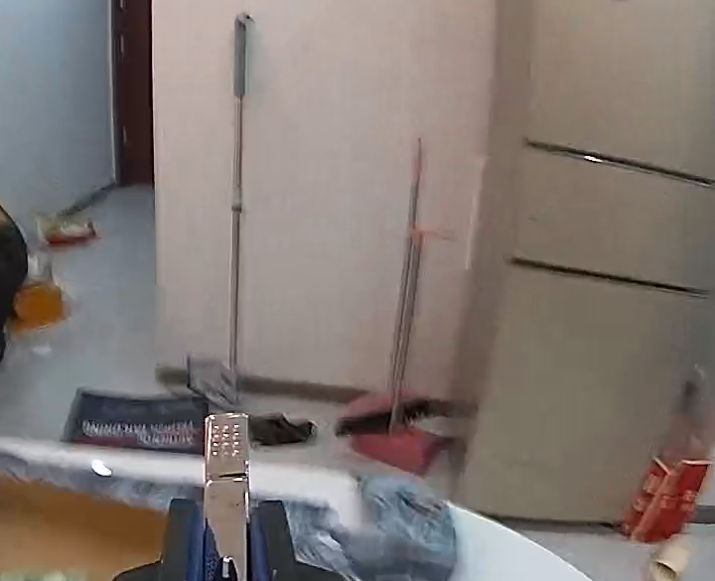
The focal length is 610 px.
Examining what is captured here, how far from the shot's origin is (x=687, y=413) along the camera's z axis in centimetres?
162.1

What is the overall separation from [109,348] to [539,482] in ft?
5.24

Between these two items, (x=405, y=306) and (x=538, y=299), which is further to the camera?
(x=405, y=306)

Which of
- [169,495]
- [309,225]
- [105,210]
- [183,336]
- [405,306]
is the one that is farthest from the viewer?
[105,210]

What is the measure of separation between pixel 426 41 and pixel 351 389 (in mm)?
1093

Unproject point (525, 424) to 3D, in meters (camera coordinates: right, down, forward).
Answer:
(0.421, 0.312, 1.435)

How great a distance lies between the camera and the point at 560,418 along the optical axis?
142.4 centimetres

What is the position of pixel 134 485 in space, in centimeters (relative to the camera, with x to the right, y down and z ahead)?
(-19.2, 17.1, 49.0)

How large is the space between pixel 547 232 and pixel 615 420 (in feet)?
1.71

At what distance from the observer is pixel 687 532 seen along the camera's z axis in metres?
1.56

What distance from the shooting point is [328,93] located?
164.2cm

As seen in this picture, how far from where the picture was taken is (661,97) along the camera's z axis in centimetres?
112.7

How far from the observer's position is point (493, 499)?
152.3 centimetres

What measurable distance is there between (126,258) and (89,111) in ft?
4.96

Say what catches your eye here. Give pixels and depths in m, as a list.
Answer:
- slim shiny metal nail clipper (226,483): 0.124 m

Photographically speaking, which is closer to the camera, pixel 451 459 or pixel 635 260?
pixel 635 260

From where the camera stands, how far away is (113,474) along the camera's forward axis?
499 mm

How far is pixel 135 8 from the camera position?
395.6cm
